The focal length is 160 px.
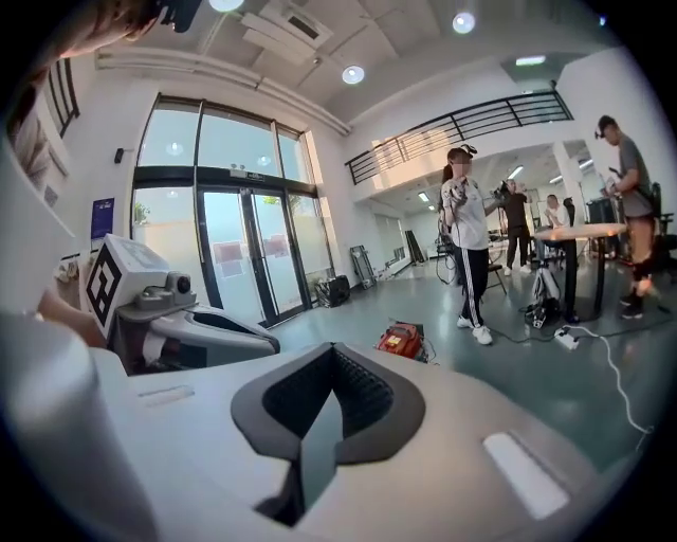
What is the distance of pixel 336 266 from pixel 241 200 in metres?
2.381

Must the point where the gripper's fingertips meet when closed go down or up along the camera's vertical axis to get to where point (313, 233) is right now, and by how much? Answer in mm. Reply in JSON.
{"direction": "up", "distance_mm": 717}

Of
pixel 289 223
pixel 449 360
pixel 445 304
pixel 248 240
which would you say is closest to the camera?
pixel 449 360

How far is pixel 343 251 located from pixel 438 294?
220.0cm

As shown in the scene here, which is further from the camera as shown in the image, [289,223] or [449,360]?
[289,223]

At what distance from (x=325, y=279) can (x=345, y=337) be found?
162.9 cm

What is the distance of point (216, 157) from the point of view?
2.034 m

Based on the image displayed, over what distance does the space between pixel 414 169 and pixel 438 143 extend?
0.904 meters

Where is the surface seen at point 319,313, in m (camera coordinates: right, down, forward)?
(-0.250, 0.896, 2.773)

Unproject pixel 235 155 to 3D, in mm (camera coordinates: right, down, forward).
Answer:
(-1775, -1949, 2304)

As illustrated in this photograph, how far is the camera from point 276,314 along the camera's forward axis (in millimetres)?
2611

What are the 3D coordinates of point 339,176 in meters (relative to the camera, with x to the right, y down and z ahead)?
(0.133, -2.331, 4.000)

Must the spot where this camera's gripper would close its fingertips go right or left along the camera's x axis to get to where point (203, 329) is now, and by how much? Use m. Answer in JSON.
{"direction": "left", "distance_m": 0.092}

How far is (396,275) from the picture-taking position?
468.2 cm

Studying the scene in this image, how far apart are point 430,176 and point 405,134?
127.7 cm

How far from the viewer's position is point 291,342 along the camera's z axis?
1.866 m

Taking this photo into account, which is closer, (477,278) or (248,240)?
(477,278)

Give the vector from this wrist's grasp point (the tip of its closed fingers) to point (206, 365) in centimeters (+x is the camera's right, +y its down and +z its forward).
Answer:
(-8.4, 2.0, -2.1)

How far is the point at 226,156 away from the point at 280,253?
79.44 inches

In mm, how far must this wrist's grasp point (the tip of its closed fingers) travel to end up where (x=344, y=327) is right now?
2102

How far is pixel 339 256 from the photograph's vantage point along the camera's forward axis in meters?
3.652

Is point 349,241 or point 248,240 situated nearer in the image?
point 248,240

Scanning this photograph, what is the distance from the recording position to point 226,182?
214.7 cm

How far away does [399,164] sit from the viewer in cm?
343.8

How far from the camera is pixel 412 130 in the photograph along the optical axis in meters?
3.080

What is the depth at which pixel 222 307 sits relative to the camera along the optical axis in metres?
1.991

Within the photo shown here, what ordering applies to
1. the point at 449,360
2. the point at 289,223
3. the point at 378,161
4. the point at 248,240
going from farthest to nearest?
the point at 378,161
the point at 289,223
the point at 248,240
the point at 449,360
